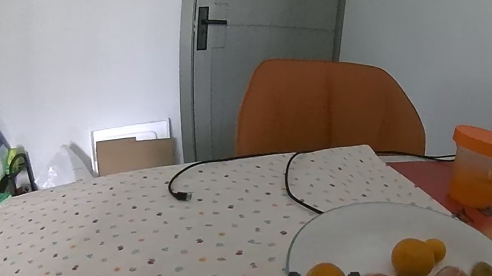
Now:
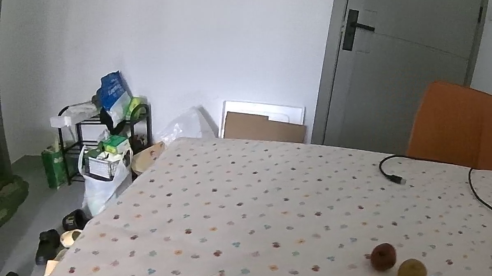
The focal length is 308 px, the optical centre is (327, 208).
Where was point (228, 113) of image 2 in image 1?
[97, 144]
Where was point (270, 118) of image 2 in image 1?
[138, 139]
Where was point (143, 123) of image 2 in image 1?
[23, 173]
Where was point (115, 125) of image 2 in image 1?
[0, 182]
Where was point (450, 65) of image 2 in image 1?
[314, 42]
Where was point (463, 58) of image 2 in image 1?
[328, 31]
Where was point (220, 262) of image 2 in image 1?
out of view
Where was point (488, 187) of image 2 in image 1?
[315, 172]
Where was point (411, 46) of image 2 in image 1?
[269, 31]
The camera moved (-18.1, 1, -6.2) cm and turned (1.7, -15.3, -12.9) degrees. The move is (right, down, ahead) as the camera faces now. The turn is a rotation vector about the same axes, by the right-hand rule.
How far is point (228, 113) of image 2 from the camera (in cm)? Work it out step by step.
Match in image 1: (97, 144)
Lens distortion: too large to triangulate
Depth by eye ≈ 157.0 cm
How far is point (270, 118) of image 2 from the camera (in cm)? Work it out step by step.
Match in image 1: (138, 139)
Lens distortion: too large to triangulate
Depth by eye ≈ 162.8 cm
